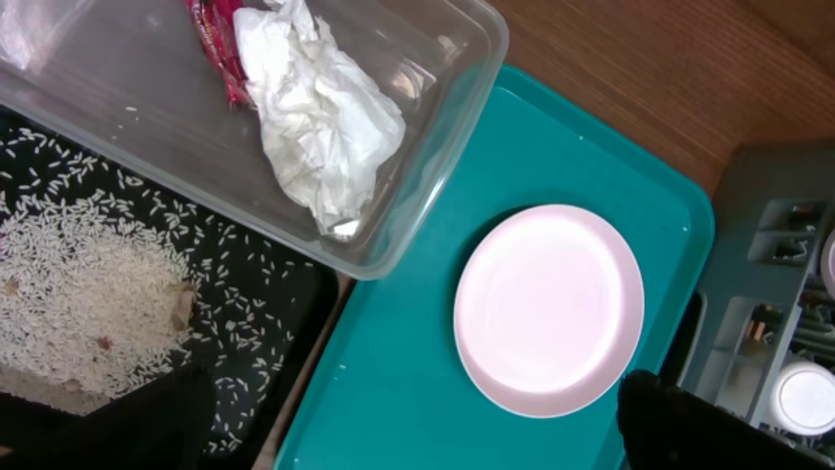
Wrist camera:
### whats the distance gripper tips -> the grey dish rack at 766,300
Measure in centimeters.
39.8 centimeters

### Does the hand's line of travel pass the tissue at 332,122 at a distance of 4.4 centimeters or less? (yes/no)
no

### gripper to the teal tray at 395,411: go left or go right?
left

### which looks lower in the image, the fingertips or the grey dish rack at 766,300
the fingertips

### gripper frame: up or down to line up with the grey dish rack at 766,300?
down

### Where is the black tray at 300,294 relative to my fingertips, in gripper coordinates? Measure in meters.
left 0.094 meters, down 0.117 meters, forward 0.210 meters

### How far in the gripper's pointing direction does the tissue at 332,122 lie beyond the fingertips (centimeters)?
23.5 centimeters

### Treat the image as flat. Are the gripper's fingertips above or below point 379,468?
above

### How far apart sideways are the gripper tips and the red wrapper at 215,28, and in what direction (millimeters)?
left 132 millimeters

